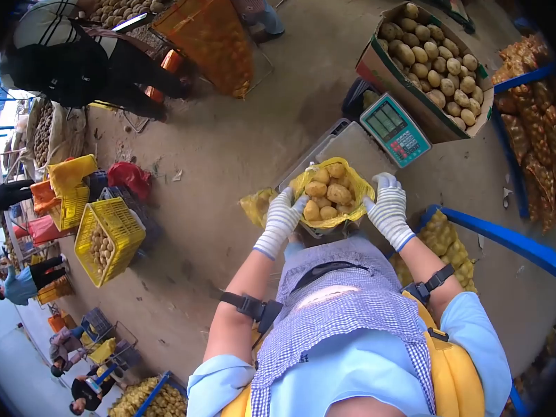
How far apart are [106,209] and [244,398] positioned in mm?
1269

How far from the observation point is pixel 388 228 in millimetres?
387

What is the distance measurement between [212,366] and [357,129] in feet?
2.390

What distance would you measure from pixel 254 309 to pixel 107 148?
1.912 m

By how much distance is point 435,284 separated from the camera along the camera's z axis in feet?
0.971

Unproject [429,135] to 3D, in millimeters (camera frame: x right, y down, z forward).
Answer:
(522, -253, 568)

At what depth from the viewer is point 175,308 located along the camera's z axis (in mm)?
1520

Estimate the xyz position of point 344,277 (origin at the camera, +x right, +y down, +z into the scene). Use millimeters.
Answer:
(140, 143, 414)

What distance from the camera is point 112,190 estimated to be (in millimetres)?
1187

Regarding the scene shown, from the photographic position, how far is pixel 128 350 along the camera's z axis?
163.7cm

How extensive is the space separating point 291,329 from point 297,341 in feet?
0.094

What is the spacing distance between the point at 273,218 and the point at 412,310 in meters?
0.307

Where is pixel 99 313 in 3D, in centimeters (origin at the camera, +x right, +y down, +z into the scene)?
(-220.3, 128.5, 169.0)

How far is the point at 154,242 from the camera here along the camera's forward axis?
1380 millimetres

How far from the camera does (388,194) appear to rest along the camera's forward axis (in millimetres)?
389

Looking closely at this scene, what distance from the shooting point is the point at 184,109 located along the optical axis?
121.3 cm

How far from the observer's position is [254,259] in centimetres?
40.0

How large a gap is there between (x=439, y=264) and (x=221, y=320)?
43.1cm
